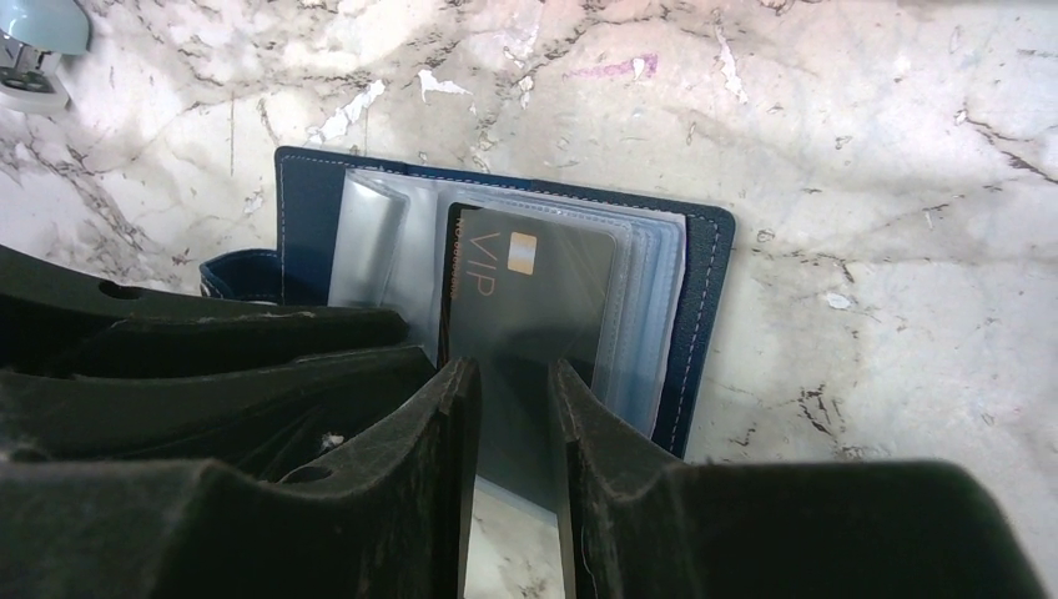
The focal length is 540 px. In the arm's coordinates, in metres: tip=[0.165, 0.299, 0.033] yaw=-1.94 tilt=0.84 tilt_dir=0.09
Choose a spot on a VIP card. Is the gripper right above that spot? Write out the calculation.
VIP card: at (537, 300)
Where the gripper would land: (542, 356)
Offset right in the picture ≈ -0.001 m
Offset up in the picture ≈ 0.018 m
Picture right, in the arm's axes = (cos(yaw), sin(yaw)) = (cos(-1.94), sin(-1.94)) = (-0.361, -0.933)
Picture up, in the arm's axes = (-sin(yaw), cos(yaw)) = (0.933, -0.361)
Move = offset right × picture right + offset up × picture up = -0.001 × (-0.361, -0.933) + 0.018 × (0.933, -0.361) = (0.017, -0.006) m
New position = tip + move = (0.165, 0.299) + (0.017, -0.006) = (0.182, 0.293) m
Distance to move = √(0.017² + (-0.006)²) = 0.018 m
Lined up (within 0.02 m)? 0.018 < 0.02, so yes
